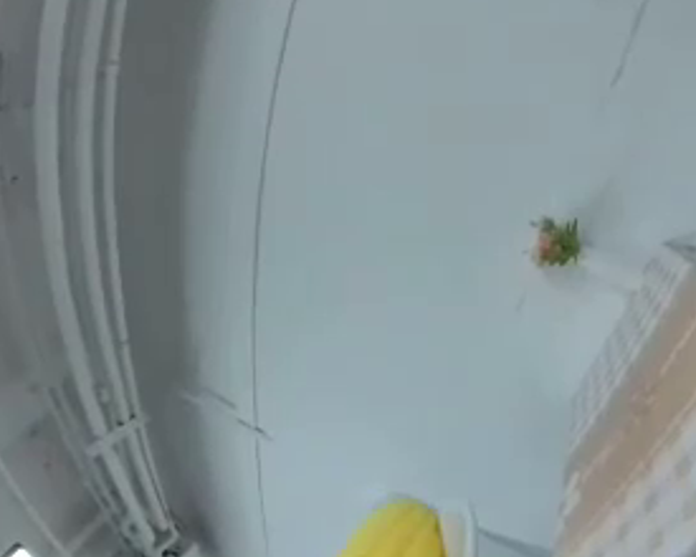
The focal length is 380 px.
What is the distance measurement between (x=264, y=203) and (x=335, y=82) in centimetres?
54.5

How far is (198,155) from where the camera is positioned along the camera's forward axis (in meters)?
1.766

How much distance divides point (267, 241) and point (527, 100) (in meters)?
1.111

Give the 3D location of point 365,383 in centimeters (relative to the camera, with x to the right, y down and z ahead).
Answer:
(6.5, 44.4, 161.6)

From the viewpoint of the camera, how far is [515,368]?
1.224m

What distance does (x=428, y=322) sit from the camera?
1.370m

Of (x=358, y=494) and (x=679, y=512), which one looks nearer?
(x=679, y=512)

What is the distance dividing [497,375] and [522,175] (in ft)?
2.274

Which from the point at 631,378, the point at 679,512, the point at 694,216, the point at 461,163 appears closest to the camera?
the point at 679,512

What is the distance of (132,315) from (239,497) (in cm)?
150.2

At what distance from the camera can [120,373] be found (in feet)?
6.485

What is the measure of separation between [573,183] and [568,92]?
256 mm

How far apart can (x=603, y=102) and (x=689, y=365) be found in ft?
2.612

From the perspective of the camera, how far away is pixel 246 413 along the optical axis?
7.129 ft

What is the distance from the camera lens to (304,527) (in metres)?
2.348

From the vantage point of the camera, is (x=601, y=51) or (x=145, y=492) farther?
(x=145, y=492)

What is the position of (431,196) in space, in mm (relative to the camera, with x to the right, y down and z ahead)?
(256, -270, 1240)

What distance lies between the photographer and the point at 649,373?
567 millimetres

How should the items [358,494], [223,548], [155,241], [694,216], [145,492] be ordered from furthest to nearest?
[223,548] → [145,492] → [155,241] → [358,494] → [694,216]

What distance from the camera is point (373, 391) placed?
1.607 metres

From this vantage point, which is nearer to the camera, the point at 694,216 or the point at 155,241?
the point at 694,216

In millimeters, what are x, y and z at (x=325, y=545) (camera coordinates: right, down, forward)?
(-258, 1822, 2303)

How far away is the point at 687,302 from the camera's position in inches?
21.07
